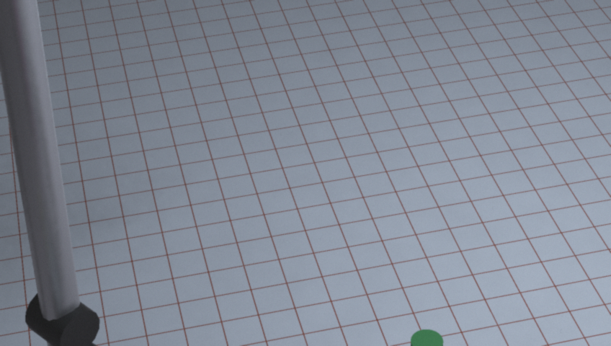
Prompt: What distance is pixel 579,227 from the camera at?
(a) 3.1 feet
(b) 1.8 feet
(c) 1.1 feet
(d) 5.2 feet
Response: d

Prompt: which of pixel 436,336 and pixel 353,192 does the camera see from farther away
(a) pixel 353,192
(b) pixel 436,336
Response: a

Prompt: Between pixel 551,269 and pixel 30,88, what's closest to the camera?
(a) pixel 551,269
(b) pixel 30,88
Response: b

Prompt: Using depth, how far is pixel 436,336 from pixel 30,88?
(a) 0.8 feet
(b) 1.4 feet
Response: b

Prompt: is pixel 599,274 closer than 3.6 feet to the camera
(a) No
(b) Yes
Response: a

